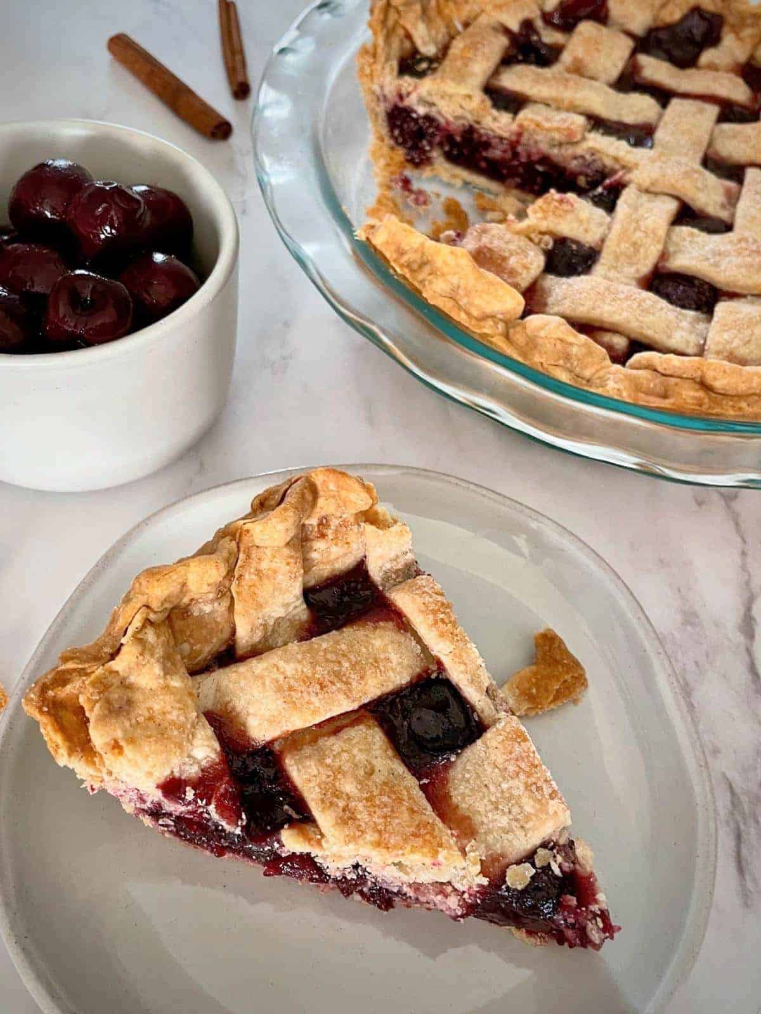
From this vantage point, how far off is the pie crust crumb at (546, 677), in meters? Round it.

0.36 meters.

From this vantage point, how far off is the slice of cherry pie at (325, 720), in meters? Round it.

0.34 meters.

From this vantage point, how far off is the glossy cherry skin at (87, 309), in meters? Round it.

0.36 meters.

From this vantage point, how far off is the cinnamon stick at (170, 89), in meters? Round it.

0.53 meters.

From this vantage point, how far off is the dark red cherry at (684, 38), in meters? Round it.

0.50 meters.

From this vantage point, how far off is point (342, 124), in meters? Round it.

0.49 meters.

